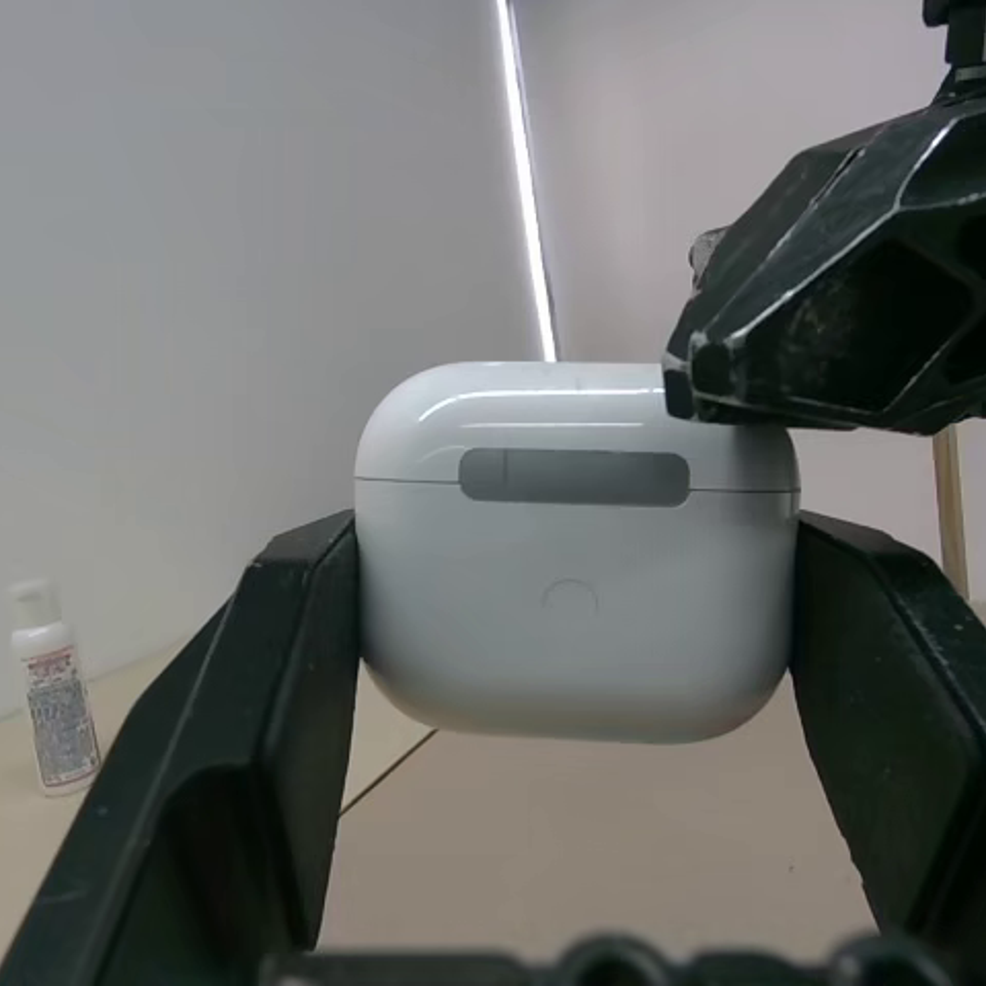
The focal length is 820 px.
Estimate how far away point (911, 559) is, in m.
0.08
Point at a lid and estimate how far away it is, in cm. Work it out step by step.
Position in the image: (459, 409)
Opposite edges: (372, 418), (782, 430)
Size in pixels = √((782 − 372)² + (430 − 418)²) = 410 px
Actual size ≈ 4.4 cm
Depth = focal length × actual size ÷ size in pixels = 820 × 4.4 ÷ 410 = 8.8 cm
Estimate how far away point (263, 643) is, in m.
0.07
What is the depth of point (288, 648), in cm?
6.8
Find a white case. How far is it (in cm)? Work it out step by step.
Position in the image: (578, 553)
Opposite edges: (360, 552), (791, 552)
Size in pixels = 791 − 360 = 431 px
Actual size ≈ 4.7 cm
Depth = focal length × actual size ÷ size in pixels = 820 × 4.7 ÷ 431 = 8.9 cm
